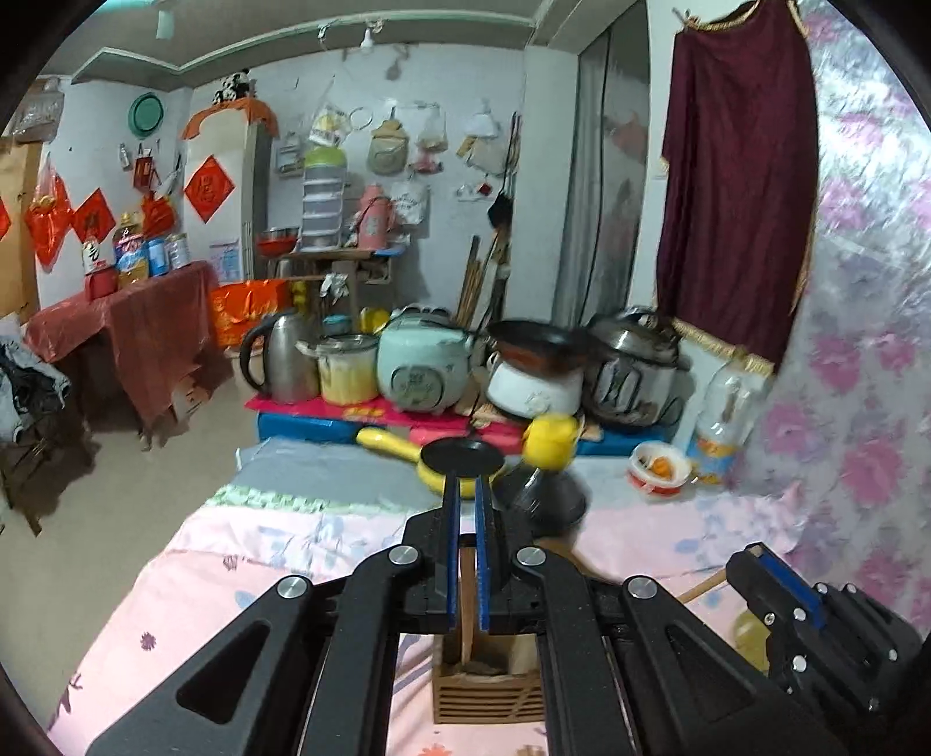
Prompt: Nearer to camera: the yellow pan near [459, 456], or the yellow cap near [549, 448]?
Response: The yellow cap

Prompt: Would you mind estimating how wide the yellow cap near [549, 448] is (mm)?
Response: 37 mm

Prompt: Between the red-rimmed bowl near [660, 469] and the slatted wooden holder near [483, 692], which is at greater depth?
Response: The red-rimmed bowl

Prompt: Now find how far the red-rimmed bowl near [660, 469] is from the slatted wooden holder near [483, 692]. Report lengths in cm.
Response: 52.8 cm

